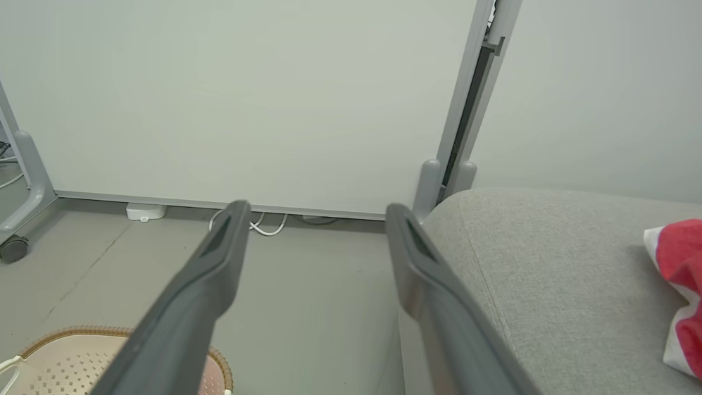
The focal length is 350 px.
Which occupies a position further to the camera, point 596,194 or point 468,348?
point 596,194

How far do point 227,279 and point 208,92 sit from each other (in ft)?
2.29

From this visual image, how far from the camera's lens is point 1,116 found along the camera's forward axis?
2.269ft

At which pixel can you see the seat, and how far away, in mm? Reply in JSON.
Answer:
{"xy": [562, 296], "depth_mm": 322}

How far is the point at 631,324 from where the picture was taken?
0.29 m

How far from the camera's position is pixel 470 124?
2.441 feet

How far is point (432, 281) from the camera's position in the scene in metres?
0.08

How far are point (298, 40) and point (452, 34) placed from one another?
11.14 inches

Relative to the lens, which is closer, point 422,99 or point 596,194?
point 596,194

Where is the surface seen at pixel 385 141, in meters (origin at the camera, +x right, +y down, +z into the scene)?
(0.073, -0.123, 0.757)

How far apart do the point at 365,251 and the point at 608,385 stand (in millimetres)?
631

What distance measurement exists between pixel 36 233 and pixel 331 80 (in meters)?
0.82

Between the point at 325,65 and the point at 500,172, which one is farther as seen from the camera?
the point at 500,172

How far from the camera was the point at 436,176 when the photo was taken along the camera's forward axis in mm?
806

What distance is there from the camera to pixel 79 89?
26.25 inches

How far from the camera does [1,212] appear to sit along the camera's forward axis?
83.0 cm

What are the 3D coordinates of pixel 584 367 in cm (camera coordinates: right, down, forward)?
(17.5, 12.8, 26.7)

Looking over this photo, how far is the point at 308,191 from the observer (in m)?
0.83
